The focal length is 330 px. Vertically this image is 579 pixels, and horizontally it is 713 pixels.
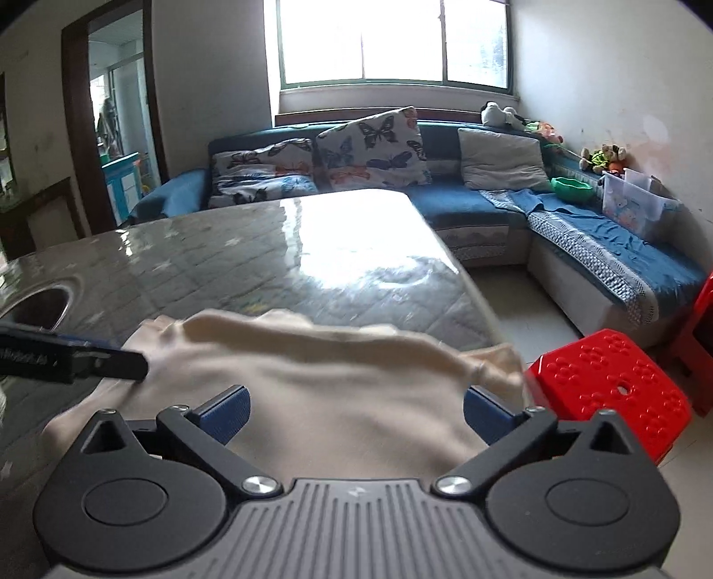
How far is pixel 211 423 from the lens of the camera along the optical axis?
0.092 meters

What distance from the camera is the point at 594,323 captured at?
1.051 meters

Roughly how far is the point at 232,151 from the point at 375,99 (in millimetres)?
1250

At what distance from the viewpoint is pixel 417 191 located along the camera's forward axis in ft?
5.498

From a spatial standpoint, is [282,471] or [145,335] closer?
[282,471]

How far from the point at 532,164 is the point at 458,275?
1953 millimetres

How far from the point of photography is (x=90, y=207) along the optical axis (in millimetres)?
1880

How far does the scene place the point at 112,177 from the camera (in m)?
2.249

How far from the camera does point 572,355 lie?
470mm

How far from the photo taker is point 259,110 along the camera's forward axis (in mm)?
1733

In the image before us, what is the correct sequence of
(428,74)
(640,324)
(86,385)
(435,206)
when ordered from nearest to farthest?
(86,385) < (640,324) < (435,206) < (428,74)

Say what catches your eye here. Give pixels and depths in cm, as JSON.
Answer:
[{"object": "red stool", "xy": [606, 383], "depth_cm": 41.1}]

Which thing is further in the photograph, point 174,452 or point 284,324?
point 284,324

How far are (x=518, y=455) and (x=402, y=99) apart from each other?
9.122 ft

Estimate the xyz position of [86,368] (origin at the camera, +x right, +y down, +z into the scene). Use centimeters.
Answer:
(-15.0, 3.3, 13.7)

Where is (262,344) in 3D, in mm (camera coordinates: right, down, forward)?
(-61, 23, 209)

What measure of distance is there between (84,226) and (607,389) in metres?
3.052

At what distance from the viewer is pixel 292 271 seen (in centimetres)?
32.5
